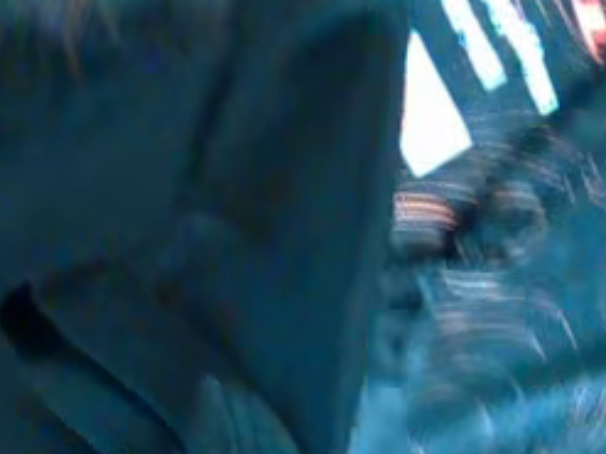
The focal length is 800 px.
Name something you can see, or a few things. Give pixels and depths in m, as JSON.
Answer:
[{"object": "black fabric", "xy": [197, 256], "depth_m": 0.261}]

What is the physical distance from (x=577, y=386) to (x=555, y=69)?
0.120m

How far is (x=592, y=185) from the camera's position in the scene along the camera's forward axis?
31.7 cm

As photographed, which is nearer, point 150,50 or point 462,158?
point 150,50

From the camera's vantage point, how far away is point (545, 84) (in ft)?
1.017

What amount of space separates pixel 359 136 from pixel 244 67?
4.5cm

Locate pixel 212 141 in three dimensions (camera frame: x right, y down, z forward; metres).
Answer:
(-0.031, -0.029, 0.269)

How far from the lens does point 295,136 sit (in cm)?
27.2

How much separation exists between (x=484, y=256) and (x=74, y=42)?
165 millimetres

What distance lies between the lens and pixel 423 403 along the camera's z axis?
0.982ft

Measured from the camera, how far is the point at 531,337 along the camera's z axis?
1.035 feet

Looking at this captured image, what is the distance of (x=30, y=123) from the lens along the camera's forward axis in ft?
0.832

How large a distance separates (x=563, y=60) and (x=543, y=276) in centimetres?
7.9

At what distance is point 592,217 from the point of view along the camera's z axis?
0.319 meters

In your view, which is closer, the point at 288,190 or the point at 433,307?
the point at 288,190

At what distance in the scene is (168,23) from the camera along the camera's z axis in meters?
0.268

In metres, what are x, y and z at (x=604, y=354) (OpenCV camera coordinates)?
(0.115, 0.050, 0.327)
